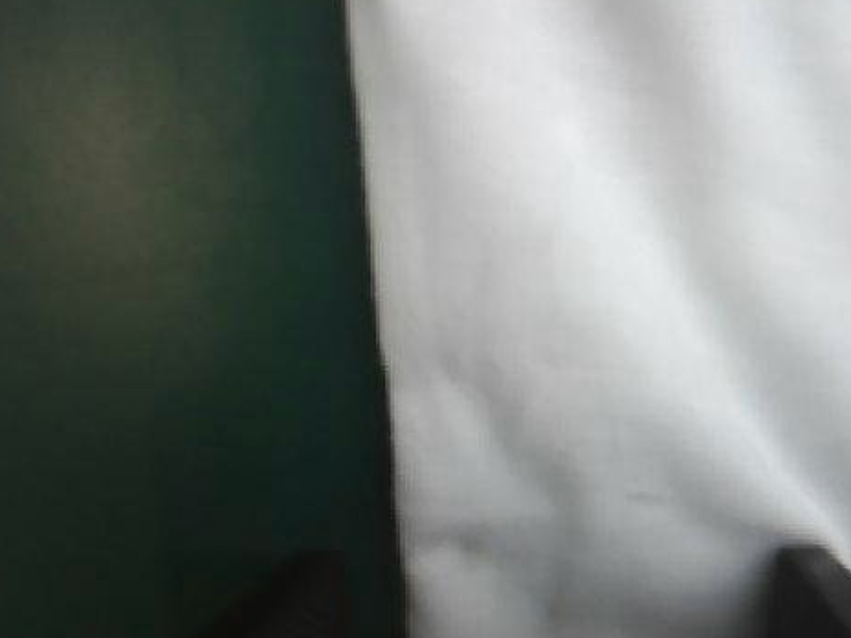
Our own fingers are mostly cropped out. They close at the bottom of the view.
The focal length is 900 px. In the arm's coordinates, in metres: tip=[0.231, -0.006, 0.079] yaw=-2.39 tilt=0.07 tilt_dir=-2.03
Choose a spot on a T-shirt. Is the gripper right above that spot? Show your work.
T-shirt: at (747, 253)
Going straight down, the gripper lands at: (569, 610)
Offset right in the picture ≈ 0.022 m
Offset up in the picture ≈ 0.047 m
Picture right, in the arm's axes = (cos(yaw), sin(yaw)) = (cos(-2.39), sin(-2.39)) = (-0.731, -0.683)
Picture up, in the arm's axes = (-sin(yaw), cos(yaw)) = (0.683, -0.731)
Move = offset right * picture right + offset up * picture up = 0.022 * (-0.731, -0.683) + 0.047 * (0.683, -0.731) = (0.016, -0.049) m
Goal = tip + move = (0.231, -0.006) + (0.016, -0.049) = (0.247, -0.055) m
Distance to move = sqrt(0.016^2 + (-0.049)^2) = 0.052 m
Lined up (within 0.02 m)? 0.052 >= 0.02, so no
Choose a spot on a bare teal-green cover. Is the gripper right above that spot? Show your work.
Bare teal-green cover: at (160, 253)
Going straight down, the gripper lands at: (569, 610)
Offset right in the picture ≈ -0.046 m
Offset up in the picture ≈ 0.049 m
Picture right, in the arm's axes = (cos(yaw), sin(yaw)) = (cos(-2.39), sin(-2.39)) = (-0.731, -0.683)
Picture up, in the arm's axes = (-sin(yaw), cos(yaw)) = (0.683, -0.731)
Move = offset right * picture right + offset up * picture up = -0.046 * (-0.731, -0.683) + 0.049 * (0.683, -0.731) = (0.067, -0.004) m
Goal = tip + move = (0.231, -0.006) + (0.067, -0.004) = (0.298, -0.010) m
Distance to move = sqrt(0.067^2 + (-0.004)^2) = 0.067 m
Lined up (within 0.02 m)? 0.067 >= 0.02, so no
